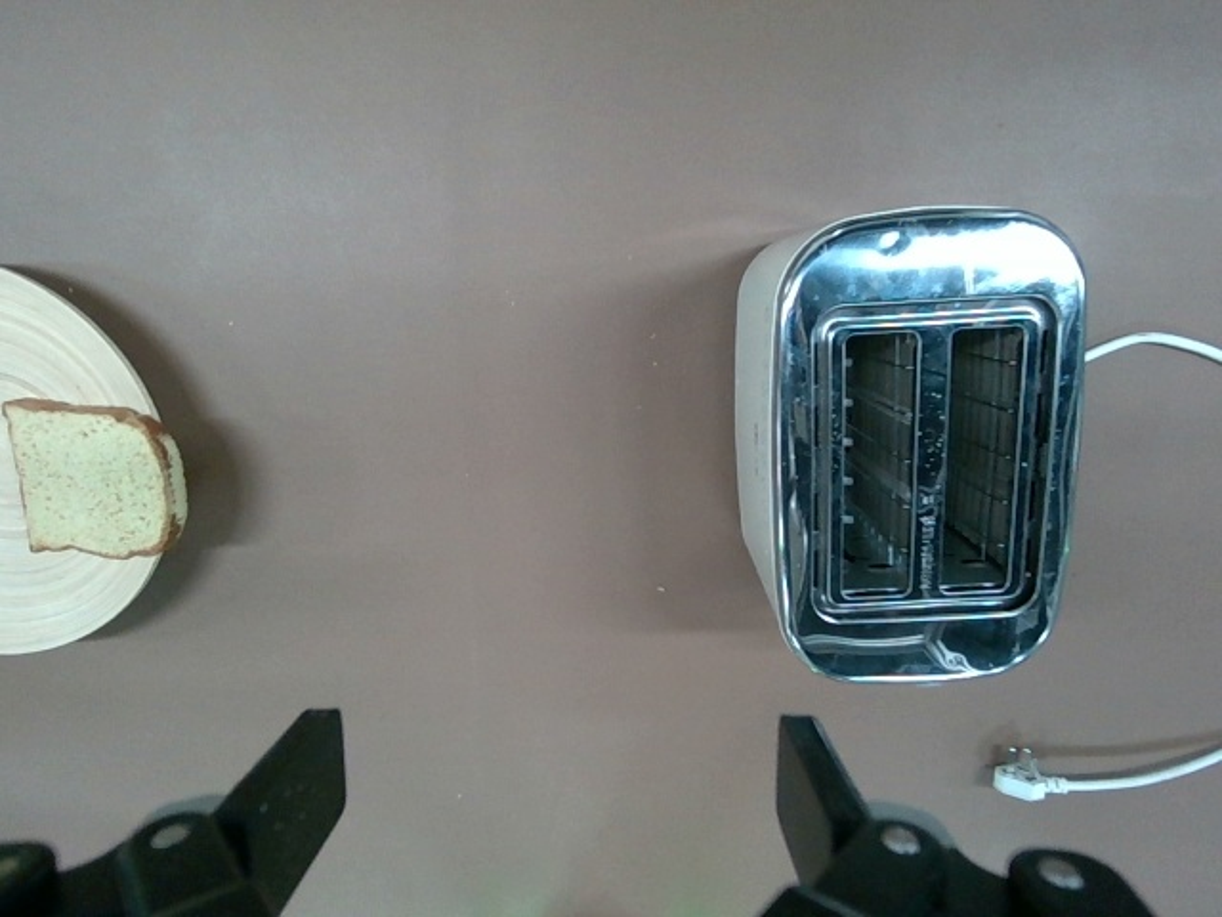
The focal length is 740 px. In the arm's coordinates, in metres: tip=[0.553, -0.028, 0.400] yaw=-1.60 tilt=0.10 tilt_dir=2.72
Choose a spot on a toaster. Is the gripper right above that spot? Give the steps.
Toaster: at (909, 344)
Spot straight below the gripper: (616, 429)
Error right in the picture ≈ 0.152 m
Error up in the picture ≈ 0.071 m
Picture right, in the arm's axes = (cos(yaw), sin(yaw)) = (cos(-1.60), sin(-1.60)) = (-0.029, -1.000)
Picture up, in the arm's axes = (-sin(yaw), cos(yaw)) = (1.000, -0.029)
Move = error right × picture right + error up × picture up = 0.152 × (-0.029, -1.000) + 0.071 × (1.000, -0.029) = (0.067, -0.154) m
New position = tip + move = (0.553, -0.028) + (0.067, -0.154) = (0.620, -0.182) m
Length of the move = √(0.067² + (-0.154)²) = 0.168 m
Lined up (within 0.02 m)? 0.168 ≥ 0.02, so no
